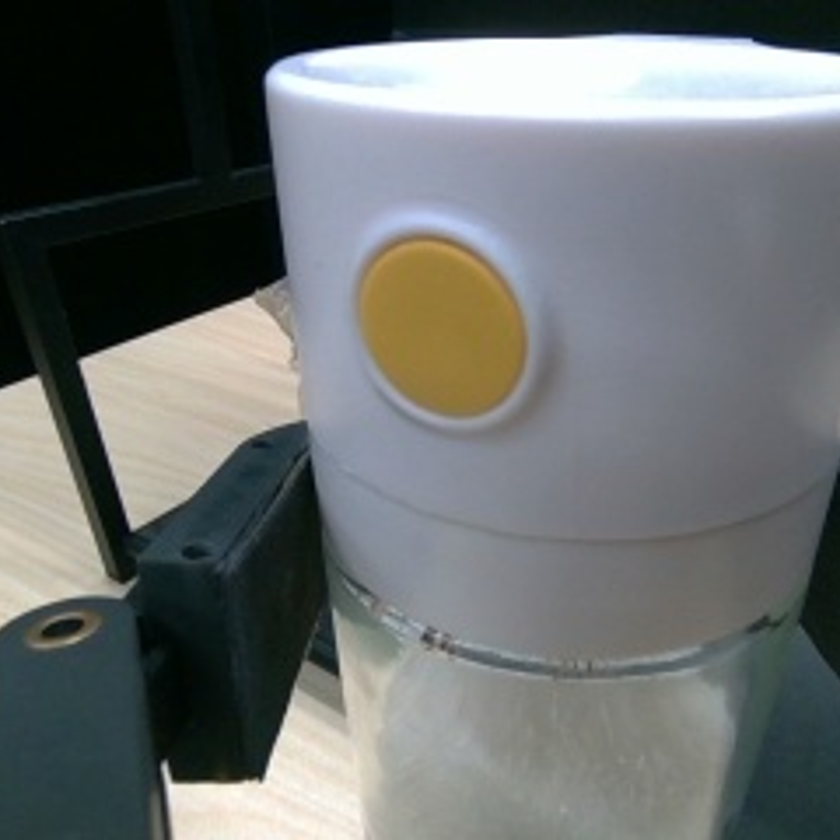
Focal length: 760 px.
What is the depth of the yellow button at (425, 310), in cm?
4.8
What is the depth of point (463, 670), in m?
0.06
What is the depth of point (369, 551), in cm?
6.3
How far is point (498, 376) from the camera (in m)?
0.05
